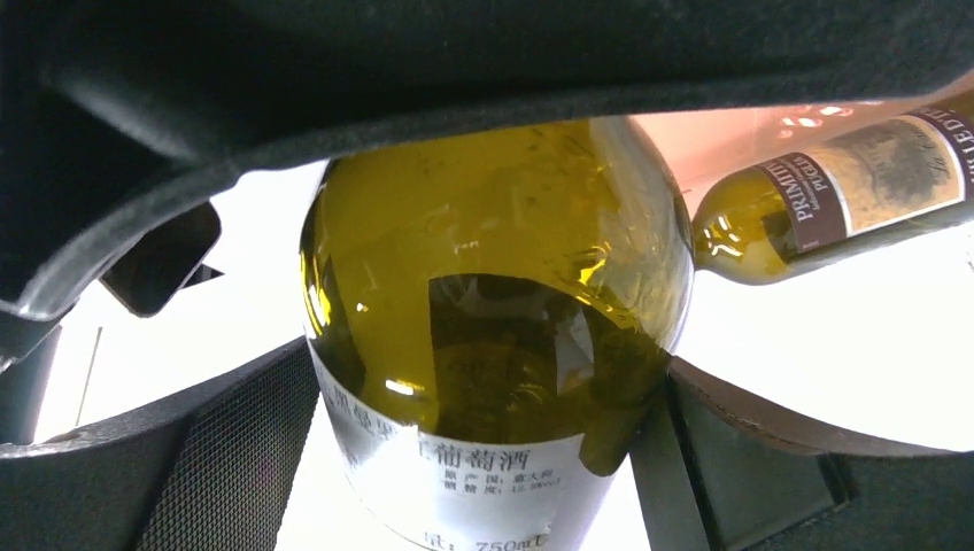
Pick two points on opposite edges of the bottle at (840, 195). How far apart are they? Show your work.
Actual size ≈ 6.6 cm
Edge pixels: (822, 142), (860, 252)
Apparent size = √((860 − 822)² + (252 − 142)²) = 116 px
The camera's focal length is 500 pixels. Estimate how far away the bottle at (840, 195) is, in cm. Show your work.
Distance = focal length × actual size ÷ apparent size = 500 × 6.6 ÷ 116 = 28.4 cm
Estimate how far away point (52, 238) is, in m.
0.06
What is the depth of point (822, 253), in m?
0.28
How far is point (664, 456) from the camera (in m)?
0.11
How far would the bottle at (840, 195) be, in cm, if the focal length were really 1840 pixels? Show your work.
Distance = focal length × actual size ÷ apparent size = 1840 × 6.6 ÷ 116 = 104.7 cm
